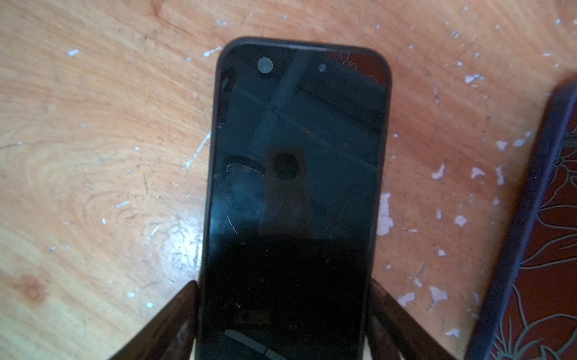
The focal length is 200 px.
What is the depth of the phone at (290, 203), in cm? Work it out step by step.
Physical size: about 7.5 cm
Opposite edges: (207, 197), (377, 211)
Size in pixels = sqrt((377 - 207)^2 + (211 - 197)^2) = 171 px
Depth = focal length * physical size / size in pixels = 200 * 7.5 / 171 = 8.8 cm
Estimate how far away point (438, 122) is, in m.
0.097
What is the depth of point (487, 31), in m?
0.096
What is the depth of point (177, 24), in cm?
9.6
